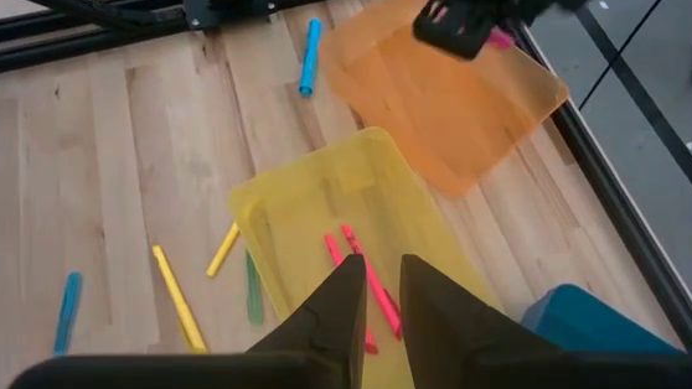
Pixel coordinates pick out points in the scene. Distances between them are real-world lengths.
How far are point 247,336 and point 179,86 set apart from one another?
34.2 cm

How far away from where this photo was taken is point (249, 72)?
553mm

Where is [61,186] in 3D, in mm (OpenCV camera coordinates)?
(-344, -10, 483)

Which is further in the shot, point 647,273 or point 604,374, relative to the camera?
point 647,273

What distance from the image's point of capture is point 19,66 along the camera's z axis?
1.803 feet

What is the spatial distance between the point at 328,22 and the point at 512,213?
37.1cm

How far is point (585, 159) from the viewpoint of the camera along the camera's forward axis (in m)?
0.494

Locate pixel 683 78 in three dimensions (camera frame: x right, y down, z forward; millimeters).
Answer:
(1378, -472, 1625)

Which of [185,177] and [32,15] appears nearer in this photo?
[185,177]

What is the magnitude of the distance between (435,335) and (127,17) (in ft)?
2.016

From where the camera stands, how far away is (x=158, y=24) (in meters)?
0.558

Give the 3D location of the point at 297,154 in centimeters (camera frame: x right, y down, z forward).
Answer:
(-6.1, -5.0, 50.4)

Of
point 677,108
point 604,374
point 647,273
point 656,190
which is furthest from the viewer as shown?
point 677,108

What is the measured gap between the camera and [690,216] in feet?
4.571

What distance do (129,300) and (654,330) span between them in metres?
0.571

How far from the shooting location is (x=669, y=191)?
1.430 meters

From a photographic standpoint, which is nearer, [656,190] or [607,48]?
[656,190]

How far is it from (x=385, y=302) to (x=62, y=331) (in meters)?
0.339

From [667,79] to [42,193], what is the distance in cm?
207.9

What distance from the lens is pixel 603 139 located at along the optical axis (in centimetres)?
151.0

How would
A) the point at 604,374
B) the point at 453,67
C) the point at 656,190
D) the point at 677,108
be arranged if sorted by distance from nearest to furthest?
the point at 604,374 < the point at 453,67 < the point at 656,190 < the point at 677,108

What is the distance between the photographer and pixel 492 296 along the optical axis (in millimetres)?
427

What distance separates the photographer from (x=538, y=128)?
1.723 feet
